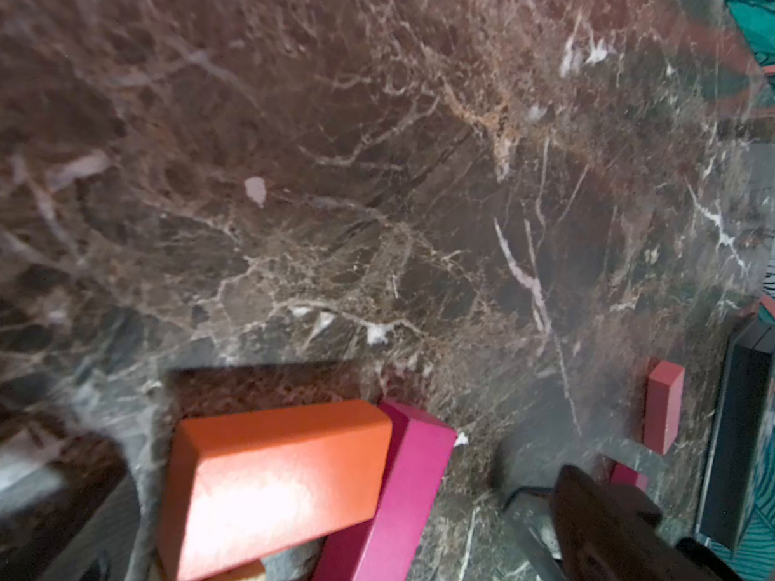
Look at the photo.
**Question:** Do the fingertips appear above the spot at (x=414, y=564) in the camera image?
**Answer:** Yes.

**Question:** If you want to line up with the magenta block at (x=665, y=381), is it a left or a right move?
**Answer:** Right, as far as I can tell.

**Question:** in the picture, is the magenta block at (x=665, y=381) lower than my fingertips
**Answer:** No.

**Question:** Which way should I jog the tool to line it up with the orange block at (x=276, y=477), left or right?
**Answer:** Left, judging by the image.

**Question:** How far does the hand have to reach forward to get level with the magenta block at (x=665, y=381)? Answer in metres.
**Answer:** The magenta block at (x=665, y=381) is 0.177 m ahead.

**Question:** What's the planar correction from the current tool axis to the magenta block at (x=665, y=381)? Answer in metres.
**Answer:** Move 0.241 m to the right and 0.137 m down.

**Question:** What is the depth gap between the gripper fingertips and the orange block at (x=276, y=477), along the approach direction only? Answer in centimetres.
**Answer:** Estimated 0.7 cm.

